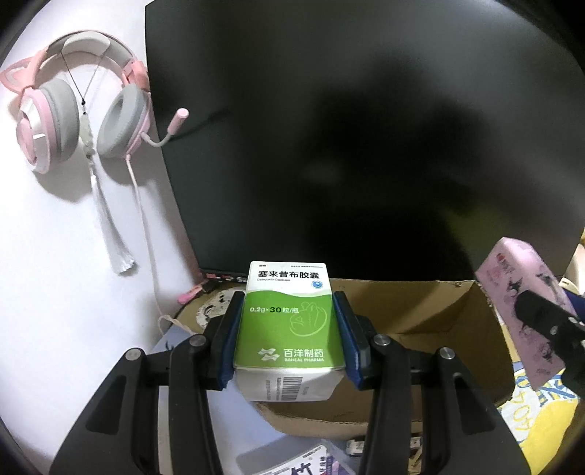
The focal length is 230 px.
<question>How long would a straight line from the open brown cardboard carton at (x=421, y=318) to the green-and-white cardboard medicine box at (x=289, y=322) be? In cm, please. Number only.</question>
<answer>22.7</answer>
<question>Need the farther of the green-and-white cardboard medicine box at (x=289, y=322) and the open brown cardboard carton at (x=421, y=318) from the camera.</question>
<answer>open brown cardboard carton</answer>
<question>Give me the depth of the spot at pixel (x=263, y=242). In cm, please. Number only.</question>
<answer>23.9</answer>
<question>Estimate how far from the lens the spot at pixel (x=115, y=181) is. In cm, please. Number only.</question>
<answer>24.7</answer>
